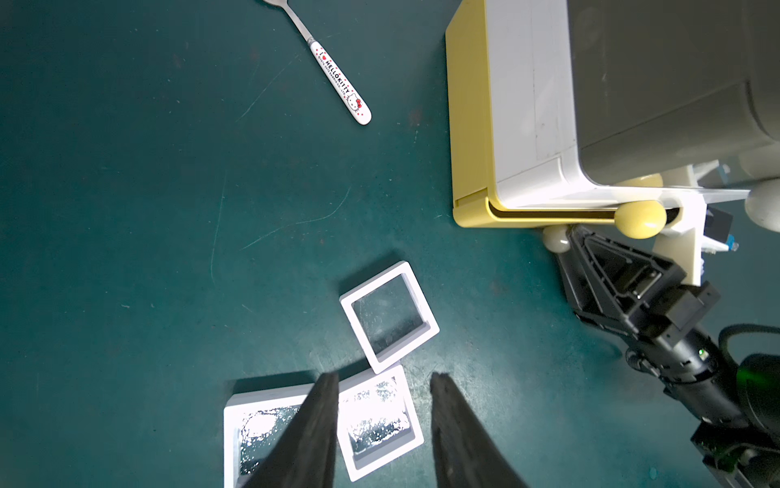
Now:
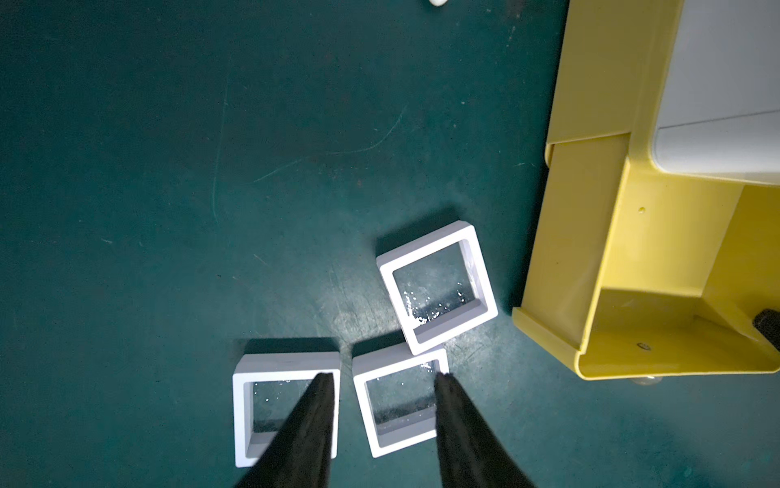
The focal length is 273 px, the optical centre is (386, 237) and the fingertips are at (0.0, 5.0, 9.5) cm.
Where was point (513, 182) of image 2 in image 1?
[435, 229]
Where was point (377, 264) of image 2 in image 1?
[340, 302]
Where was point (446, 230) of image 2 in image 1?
[390, 268]
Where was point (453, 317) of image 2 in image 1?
[406, 338]
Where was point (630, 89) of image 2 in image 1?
[482, 163]
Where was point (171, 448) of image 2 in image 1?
out of view
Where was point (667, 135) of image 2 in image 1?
[500, 186]
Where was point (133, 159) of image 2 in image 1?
[152, 242]
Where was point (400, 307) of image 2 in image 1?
[361, 334]
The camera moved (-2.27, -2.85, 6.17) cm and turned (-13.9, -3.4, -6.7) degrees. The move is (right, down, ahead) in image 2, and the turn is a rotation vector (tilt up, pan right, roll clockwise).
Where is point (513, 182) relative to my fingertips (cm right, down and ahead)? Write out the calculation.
Match in image 1: (435, 229)
Lens distortion: small
With the camera's turn undone = (435, 229) rotated by (13.9, 3.4, 6.7) degrees = (459, 168)
Shift in x = 459 - 513 = -54 px
Pixels from centre = 459 - 386 = 73 px
Depth = (focal length * move right - pixels from centre * move ahead) / shift = (273 * (-2.27) - 73 * 6.17) / (-54) = (-619.71 - 450.41) / (-54) = -1070.12 / (-54) = 19.8 cm
Right of the camera ≈ 9.2 cm
Down from the camera ≈ -3.8 cm
Offset = (right, down, depth) - fingertips = (9.2, -3.8, 19.8) - (0.0, 5.0, 9.5) = (9.2, -8.8, 10.3) cm
Between the fingers? no
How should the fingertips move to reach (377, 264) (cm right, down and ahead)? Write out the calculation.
Match in image 1: (340, 302)
Lens distortion: small, but non-square pixels can throw off triangulation
Depth ≈ 18.3 cm
Right of the camera = (x - centre x) * depth / focal length = (377 - 386) * 18.3 / 273 = -0.6 cm
Down from the camera = (y - centre y) * depth / focal length = (264 - 237) * 18.3 / 273 = 1.8 cm
Offset = (right, down, depth) - fingertips = (-0.6, 1.8, 18.3) - (0.0, 5.0, 9.5) = (-0.6, -3.2, 8.8) cm
Between the fingers? no
